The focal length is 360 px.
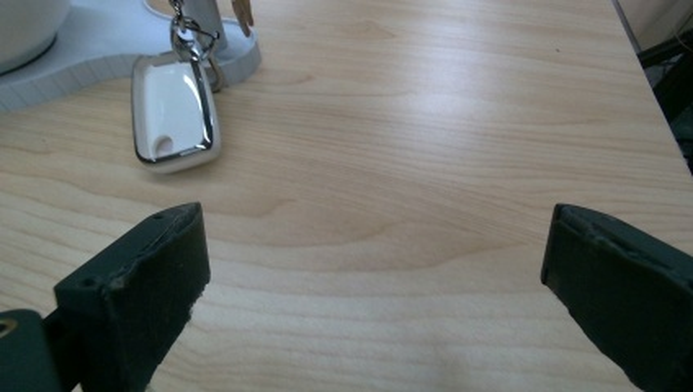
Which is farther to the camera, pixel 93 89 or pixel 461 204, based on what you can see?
pixel 93 89

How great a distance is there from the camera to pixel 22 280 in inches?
5.78

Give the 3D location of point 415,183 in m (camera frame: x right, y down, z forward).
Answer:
(0.035, -0.006, 0.179)

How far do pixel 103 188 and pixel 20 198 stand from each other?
0.126 feet

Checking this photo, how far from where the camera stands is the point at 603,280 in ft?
0.24

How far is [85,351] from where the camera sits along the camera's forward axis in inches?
2.28

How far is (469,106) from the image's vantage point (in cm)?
21.3

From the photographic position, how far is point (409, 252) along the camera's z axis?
0.16m

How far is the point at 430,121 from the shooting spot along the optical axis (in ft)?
0.67

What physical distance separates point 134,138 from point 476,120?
184 mm

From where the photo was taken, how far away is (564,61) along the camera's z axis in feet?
0.80

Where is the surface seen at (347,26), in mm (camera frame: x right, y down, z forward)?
(1, -127, 267)

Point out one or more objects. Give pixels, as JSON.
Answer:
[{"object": "metal ring", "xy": [185, 40]}]

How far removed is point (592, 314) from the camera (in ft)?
0.25

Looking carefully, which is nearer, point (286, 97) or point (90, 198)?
point (90, 198)

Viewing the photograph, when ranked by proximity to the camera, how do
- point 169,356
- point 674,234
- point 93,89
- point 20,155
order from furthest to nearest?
point 93,89 > point 20,155 > point 674,234 > point 169,356

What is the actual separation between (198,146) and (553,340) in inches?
6.80
